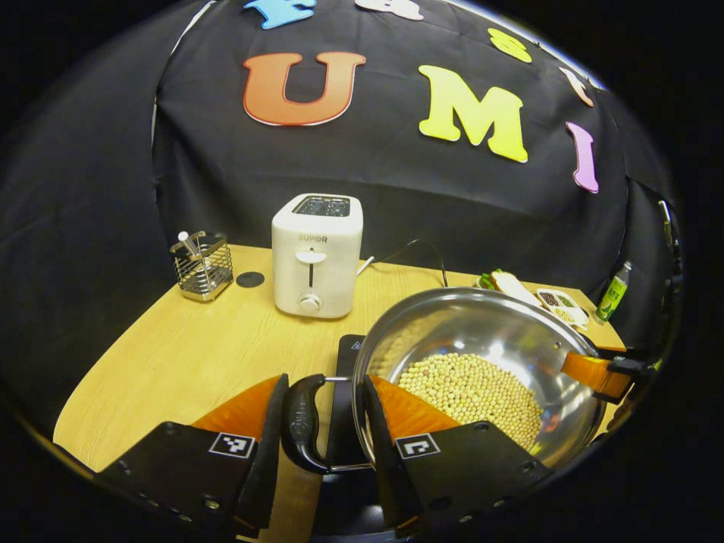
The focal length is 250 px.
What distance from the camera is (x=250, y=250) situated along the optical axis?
1.691 feet

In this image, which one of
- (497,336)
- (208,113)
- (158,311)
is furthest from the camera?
(208,113)

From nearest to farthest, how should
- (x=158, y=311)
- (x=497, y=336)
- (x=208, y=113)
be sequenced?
(x=497, y=336) < (x=158, y=311) < (x=208, y=113)

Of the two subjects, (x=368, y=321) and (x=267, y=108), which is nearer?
(x=368, y=321)

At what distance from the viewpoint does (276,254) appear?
0.962 ft

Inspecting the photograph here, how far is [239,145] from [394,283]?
0.51 m

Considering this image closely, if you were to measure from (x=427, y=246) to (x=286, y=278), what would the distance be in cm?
43.0

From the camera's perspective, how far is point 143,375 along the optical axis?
0.567 feet

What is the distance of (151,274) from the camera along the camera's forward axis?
1.578 feet

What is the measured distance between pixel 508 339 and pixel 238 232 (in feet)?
2.01

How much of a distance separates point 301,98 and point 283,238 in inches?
17.40

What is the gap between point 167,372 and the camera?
19.3cm

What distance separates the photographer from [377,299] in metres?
0.42

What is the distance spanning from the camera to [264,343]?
28.0 cm

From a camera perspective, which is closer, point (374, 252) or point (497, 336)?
point (497, 336)

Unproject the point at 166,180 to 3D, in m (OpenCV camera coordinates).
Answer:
(-0.507, -0.285, 0.442)

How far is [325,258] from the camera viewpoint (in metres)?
0.29

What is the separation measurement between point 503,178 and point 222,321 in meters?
0.74

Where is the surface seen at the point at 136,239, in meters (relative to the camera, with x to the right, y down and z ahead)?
(-0.570, -0.100, 0.415)

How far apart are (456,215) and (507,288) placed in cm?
26.1

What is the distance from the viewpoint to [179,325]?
0.26 meters

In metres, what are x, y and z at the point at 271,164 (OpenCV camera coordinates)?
(-0.203, -0.288, 0.487)

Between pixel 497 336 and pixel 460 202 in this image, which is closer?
pixel 497 336
